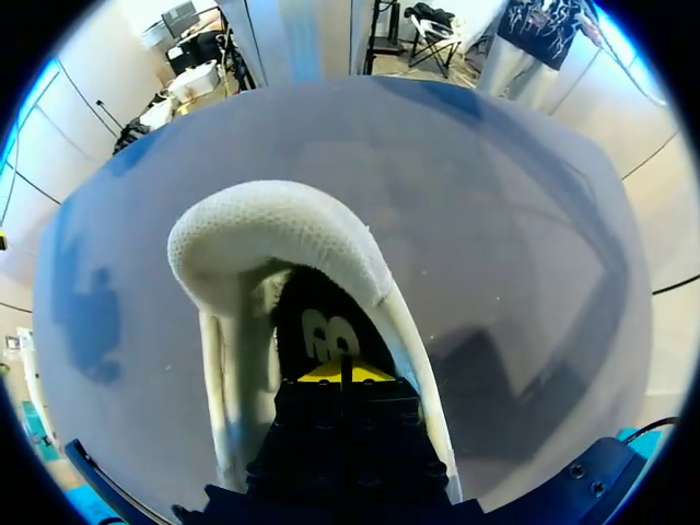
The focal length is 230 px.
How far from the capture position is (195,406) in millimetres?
129

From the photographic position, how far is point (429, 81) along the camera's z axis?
0.218m

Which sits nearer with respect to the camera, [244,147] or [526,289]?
[526,289]

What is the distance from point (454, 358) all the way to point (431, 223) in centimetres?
10.1

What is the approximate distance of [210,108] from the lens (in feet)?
0.664

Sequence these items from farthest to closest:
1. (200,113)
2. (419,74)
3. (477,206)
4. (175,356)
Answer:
(419,74)
(200,113)
(477,206)
(175,356)

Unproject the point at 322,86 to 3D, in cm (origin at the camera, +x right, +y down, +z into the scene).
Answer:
(-3.0, -21.0, 20.7)

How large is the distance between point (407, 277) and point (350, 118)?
6.36 inches

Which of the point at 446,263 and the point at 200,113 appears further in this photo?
the point at 200,113

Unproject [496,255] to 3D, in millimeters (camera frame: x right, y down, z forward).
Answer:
(121, -10, 162)

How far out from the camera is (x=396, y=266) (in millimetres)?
158

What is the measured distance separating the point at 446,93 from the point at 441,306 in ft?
0.868

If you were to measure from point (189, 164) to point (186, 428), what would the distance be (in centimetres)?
25.1

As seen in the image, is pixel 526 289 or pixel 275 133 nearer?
pixel 526 289

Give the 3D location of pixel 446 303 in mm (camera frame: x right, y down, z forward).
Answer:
(70, 25, 152)

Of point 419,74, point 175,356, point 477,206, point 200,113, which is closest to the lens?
point 175,356

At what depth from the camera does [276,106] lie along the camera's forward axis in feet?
0.650

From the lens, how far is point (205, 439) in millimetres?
122

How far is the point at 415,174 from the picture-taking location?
0.177 metres

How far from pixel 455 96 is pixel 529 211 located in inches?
6.82

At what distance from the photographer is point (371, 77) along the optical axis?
8.45 inches

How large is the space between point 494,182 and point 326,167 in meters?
0.160

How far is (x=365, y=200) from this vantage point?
0.170m
